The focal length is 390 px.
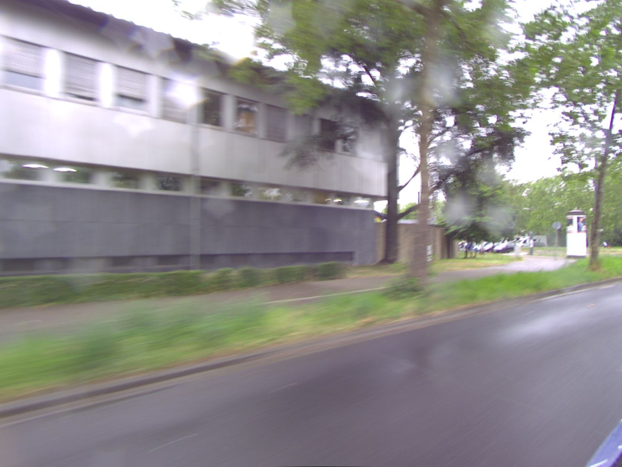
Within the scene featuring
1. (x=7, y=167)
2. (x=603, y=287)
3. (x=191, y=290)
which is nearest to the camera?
(x=191, y=290)

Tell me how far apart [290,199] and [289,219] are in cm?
96

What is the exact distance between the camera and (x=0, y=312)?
25.3ft

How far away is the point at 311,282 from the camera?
1209cm

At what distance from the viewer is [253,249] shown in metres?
17.3

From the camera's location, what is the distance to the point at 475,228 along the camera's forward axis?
2830cm

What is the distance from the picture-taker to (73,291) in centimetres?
891

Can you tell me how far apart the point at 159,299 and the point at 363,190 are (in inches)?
530

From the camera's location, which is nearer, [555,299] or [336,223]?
[555,299]

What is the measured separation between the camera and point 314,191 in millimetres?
19479

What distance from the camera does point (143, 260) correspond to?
14.6 metres

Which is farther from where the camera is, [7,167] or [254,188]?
[254,188]

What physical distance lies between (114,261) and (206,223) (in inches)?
141

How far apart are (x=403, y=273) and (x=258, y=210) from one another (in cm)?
1023

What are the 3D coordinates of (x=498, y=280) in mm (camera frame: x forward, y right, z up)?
(11095, 5495, -1329)

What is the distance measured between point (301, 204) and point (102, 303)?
1127cm

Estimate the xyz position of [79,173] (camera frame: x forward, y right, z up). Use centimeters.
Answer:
(1506, -885, 221)

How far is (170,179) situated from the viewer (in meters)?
16.9

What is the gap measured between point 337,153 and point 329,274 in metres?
8.20

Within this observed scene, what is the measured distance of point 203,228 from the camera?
626 inches

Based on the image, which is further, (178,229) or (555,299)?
(178,229)

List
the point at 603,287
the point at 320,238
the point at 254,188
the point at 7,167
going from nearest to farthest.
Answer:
1. the point at 603,287
2. the point at 7,167
3. the point at 254,188
4. the point at 320,238

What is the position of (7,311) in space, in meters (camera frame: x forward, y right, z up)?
(7.85, -5.97, -1.49)
